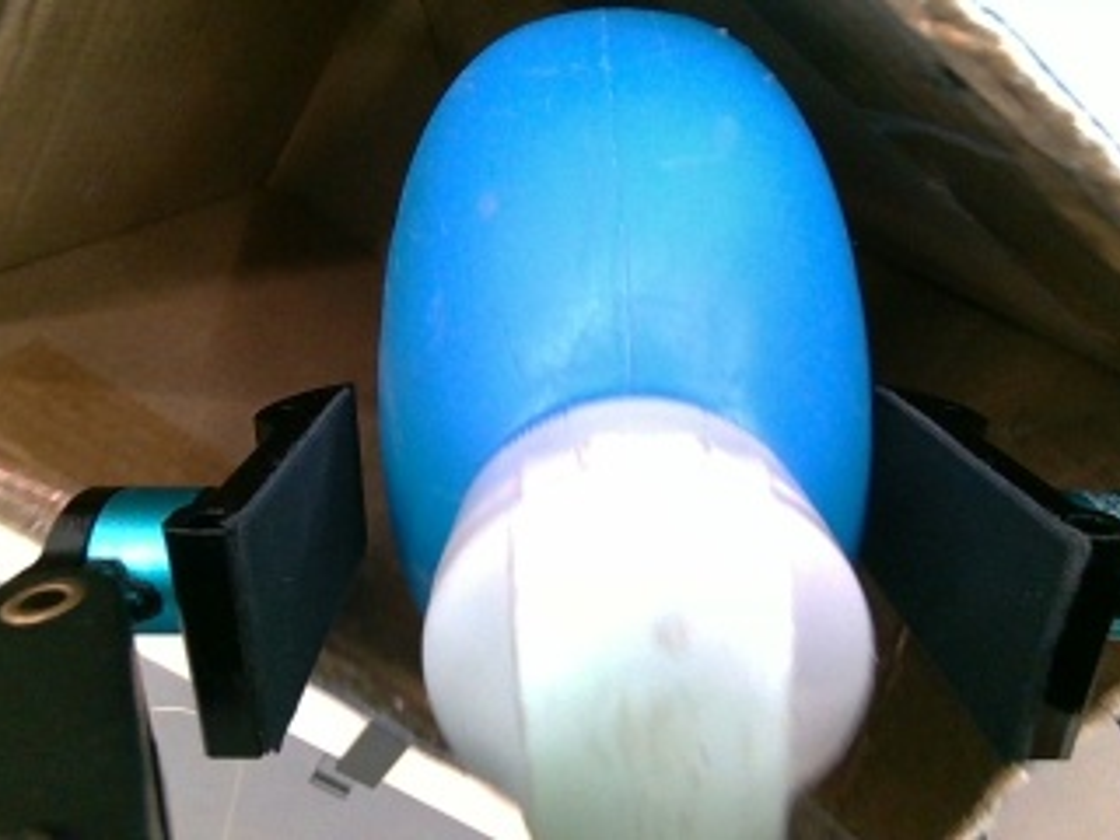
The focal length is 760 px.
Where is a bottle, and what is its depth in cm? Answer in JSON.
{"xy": [607, 302], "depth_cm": 7.1}
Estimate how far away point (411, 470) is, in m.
0.078
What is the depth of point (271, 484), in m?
0.073
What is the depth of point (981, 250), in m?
0.116
